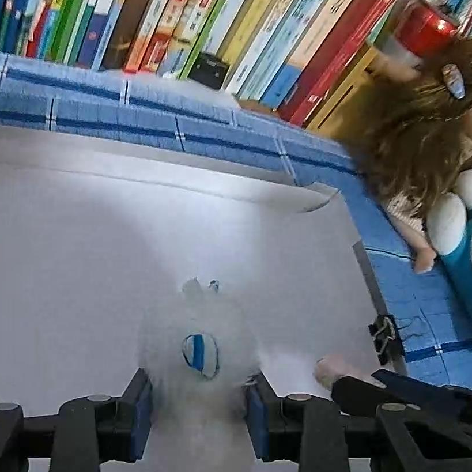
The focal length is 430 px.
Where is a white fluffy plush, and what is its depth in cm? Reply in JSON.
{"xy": [212, 433], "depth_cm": 13.7}
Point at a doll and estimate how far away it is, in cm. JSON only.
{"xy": [442, 118], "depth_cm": 36.1}
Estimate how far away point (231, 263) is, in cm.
29.3
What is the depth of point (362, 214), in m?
0.41
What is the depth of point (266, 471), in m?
0.22
